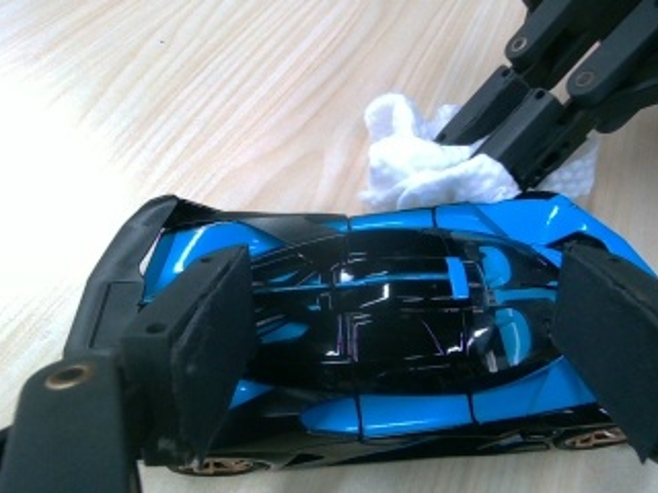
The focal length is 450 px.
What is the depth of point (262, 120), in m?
0.196
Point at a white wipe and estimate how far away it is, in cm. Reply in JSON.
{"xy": [426, 173], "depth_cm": 13.2}
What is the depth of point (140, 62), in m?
0.227
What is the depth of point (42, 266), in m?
0.153
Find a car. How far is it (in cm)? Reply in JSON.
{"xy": [408, 366], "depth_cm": 9.6}
